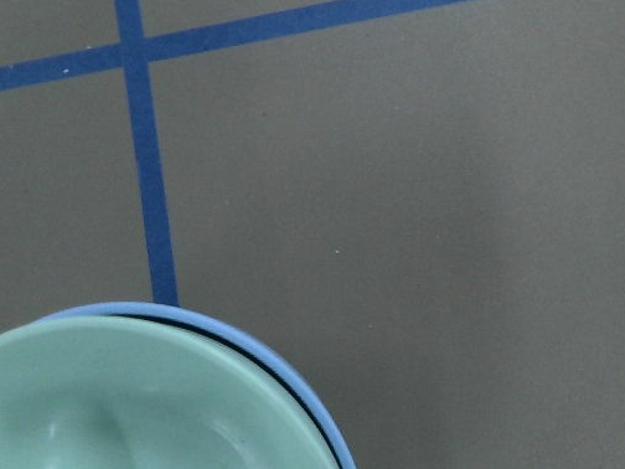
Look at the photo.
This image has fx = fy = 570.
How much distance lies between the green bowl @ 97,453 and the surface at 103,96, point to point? The distance from the green bowl @ 97,453 to the surface at 103,96 is 136 mm.
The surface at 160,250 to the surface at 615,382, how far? A string stretched from the surface at 160,250 to the surface at 615,382 would measure 177 mm.
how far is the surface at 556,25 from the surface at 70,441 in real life Measured point to point, the surface at 70,441 and the surface at 556,25 are 228 mm apart.
